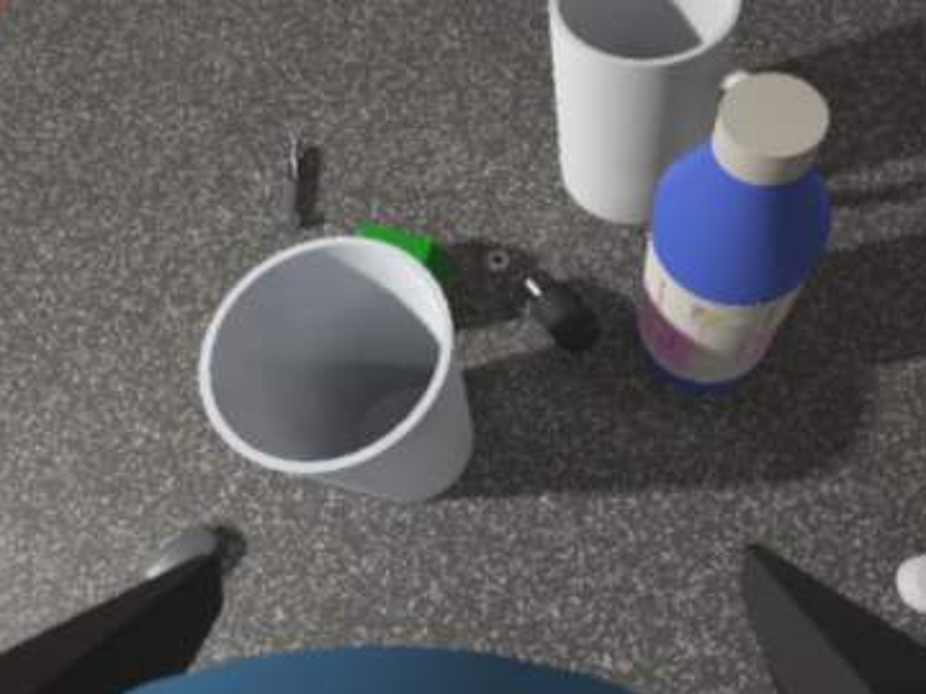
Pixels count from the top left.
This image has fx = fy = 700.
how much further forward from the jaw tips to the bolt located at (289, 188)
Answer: 27.9cm along the approach axis.
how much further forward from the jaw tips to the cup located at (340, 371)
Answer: 18.1cm along the approach axis.
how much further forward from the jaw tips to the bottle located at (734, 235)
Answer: 11.1cm along the approach axis.
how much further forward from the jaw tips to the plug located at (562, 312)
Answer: 21.0cm along the approach axis.
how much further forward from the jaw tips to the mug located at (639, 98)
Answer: 18.7cm along the approach axis.
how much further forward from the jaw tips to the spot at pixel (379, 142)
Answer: 30.5cm along the approach axis.
